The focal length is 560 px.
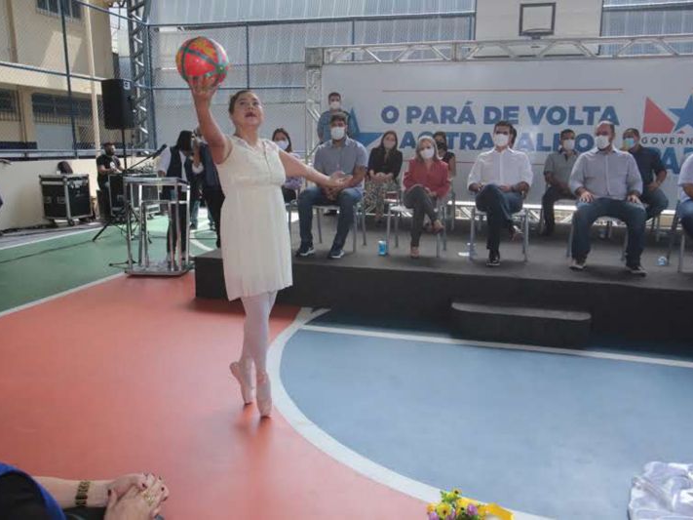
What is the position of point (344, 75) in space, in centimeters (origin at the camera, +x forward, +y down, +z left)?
(744, -246, 3)

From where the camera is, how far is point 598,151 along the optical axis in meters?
4.68

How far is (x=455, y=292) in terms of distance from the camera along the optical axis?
4260 mm

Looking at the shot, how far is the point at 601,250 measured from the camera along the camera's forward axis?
17.5ft

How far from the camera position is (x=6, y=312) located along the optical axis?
448 centimetres

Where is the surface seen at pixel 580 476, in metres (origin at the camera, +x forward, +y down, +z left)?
(2.33, 0.91, -0.98)

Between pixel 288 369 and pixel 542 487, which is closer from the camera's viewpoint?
pixel 542 487

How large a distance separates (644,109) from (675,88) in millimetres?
389

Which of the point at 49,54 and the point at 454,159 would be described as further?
the point at 49,54

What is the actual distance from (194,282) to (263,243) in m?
3.12

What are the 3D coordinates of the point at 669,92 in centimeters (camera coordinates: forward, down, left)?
(648, -196, -377)

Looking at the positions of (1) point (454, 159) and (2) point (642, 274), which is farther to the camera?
(1) point (454, 159)

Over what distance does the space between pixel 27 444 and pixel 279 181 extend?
1.65m

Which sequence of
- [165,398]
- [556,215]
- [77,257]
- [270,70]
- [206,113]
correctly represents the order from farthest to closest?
1. [270,70]
2. [556,215]
3. [77,257]
4. [165,398]
5. [206,113]

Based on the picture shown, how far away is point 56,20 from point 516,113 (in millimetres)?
11054

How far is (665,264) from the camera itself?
466 cm

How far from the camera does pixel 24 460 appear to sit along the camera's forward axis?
94.8 inches

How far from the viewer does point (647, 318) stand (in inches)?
154

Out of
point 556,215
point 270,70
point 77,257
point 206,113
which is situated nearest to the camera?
point 206,113

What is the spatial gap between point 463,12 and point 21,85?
9622 millimetres

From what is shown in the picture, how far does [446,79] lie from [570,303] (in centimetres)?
408

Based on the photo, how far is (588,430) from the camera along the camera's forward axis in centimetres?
271

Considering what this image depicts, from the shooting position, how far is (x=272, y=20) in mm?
11706
